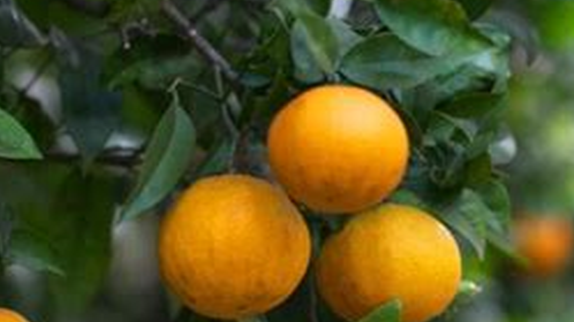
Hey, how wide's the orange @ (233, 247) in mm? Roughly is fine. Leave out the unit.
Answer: 70
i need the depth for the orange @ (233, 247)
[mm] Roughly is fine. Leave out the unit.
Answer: 1148
